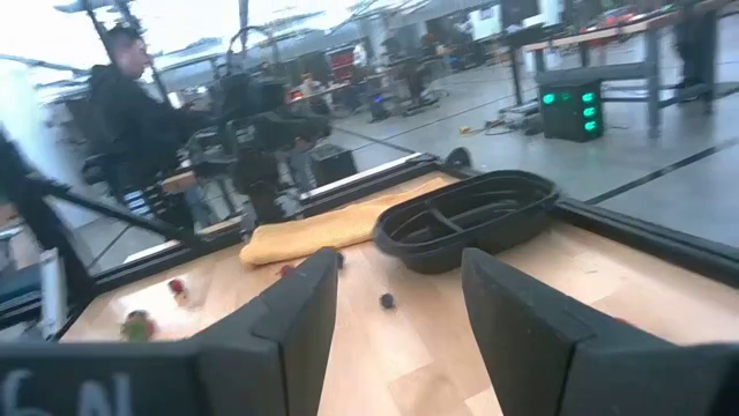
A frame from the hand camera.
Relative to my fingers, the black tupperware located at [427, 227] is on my right.
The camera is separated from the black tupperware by 0.506 meters.
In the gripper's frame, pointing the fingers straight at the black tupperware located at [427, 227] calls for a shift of 0.069 meters right and 0.148 meters down.
